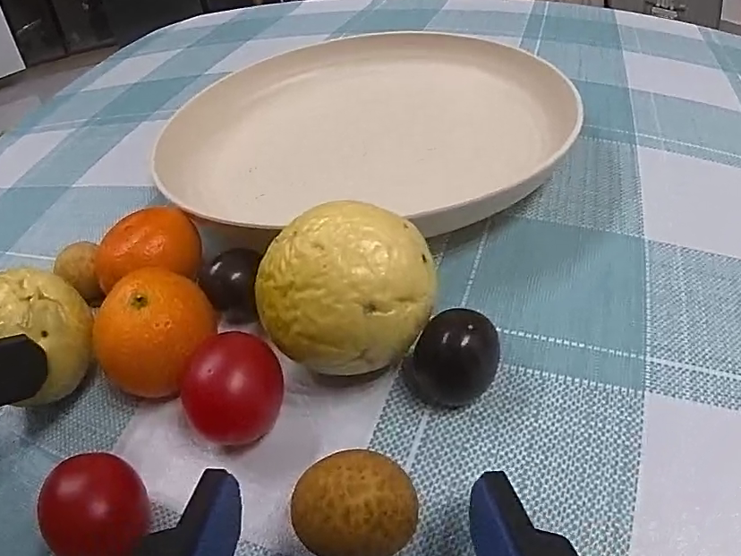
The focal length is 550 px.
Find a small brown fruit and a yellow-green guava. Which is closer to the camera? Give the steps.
Small brown fruit: pixel (354, 508), depth ≈ 11.4 cm
Yellow-green guava: pixel (23, 315), depth ≈ 15.5 cm
Depths: 11.4 < 15.5
Answer: small brown fruit
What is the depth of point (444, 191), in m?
0.22
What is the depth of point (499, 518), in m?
0.10
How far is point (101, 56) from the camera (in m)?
2.19
